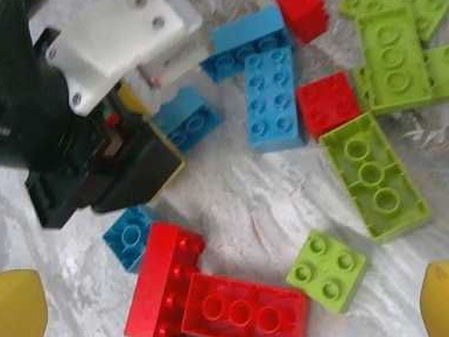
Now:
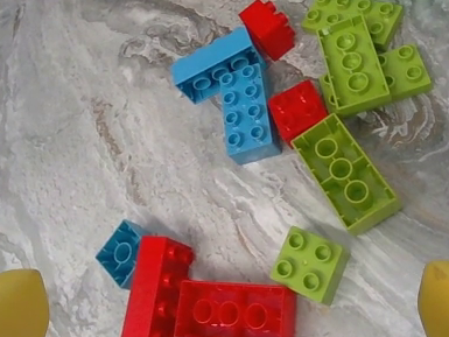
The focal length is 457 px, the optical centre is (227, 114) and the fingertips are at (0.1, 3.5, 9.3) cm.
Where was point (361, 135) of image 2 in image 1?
[393, 137]
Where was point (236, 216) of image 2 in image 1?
[251, 208]
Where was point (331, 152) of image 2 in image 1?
[362, 154]
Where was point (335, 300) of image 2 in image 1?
[351, 308]
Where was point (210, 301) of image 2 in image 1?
[221, 297]
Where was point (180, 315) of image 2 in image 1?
[188, 308]
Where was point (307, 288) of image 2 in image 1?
[325, 297]
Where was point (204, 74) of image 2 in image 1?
[229, 53]
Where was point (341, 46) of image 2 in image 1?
[381, 38]
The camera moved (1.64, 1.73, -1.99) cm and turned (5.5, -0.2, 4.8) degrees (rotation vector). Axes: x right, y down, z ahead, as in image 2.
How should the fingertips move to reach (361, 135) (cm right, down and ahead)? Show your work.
Same point in image 1: (393, 137)
Lens distortion: small
Without the rotation = (393, 137) rotated by (-5.5, 0.2, -4.8) degrees = (399, 167)
Disparity in x = 399 - 361 = 38 px
Pixels from centre = 399 - 227 = 172 px
Depth = (focal length * move right - pixels from centre * move ahead) / disparity = (457 * 1.64 - 172 * (-1.99)) / 38 = (749.48 - (-342.28)) / 38 = 1091.76 / 38 = 28.7 cm
Right of the camera = (x - centre x) * depth / focal length = (361 - 227) * 28.7 / 457 = 8.4 cm
Down from the camera = (y - centre y) * depth / focal length = (135 - 114) * 28.7 / 457 = 1.3 cm
Offset = (right, down, depth) - fingertips = (8.4, 1.3, 28.7) - (0.1, 3.5, 9.3) = (8.3, -2.2, 19.4) cm
Would closing now pinch that exact spot? no
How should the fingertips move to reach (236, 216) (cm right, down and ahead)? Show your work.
Same point in image 1: (251, 208)
Lens distortion: small
Without the rotation = (251, 208) rotated by (-5.5, 0.2, -4.8) degrees = (263, 252)
Disparity in y = 252 - 216 = 36 px
Pixels from centre = 252 - 114 = 138 px
Depth = (focal length * move down - pixels from centre * move ahead) / disparity = (457 * 1.73 - 138 * (-1.99)) / 36 = (790.61 - (-274.62)) / 36 = 1065.23 / 36 = 29.6 cm
Right of the camera = (x - centre x) * depth / focal length = (236 - 227) * 29.6 / 457 = 0.6 cm
Down from the camera = (y - centre y) * depth / focal length = (216 - 114) * 29.6 / 457 = 6.6 cm
Offset = (right, down, depth) - fingertips = (0.6, 6.6, 29.6) - (0.1, 3.5, 9.3) = (0.5, 3.1, 20.3) cm
Would closing now pinch that exact spot? no
